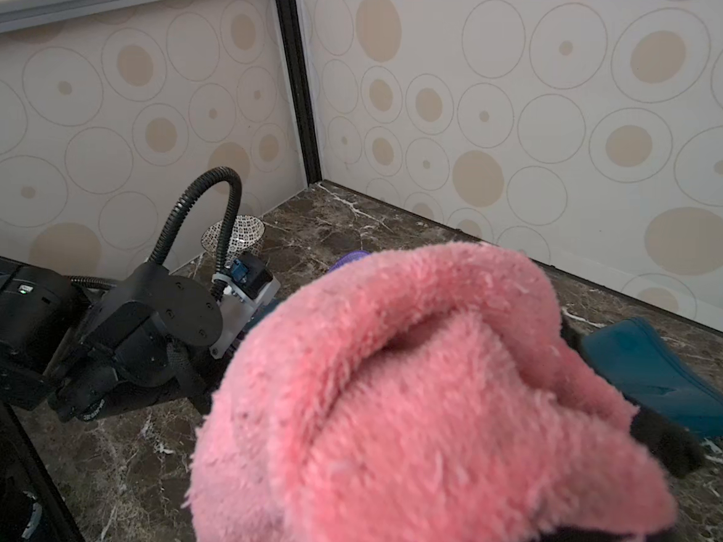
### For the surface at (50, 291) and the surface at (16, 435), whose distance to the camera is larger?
surface at (16, 435)

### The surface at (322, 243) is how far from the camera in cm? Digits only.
82.9

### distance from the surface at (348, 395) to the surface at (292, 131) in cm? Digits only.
99.6

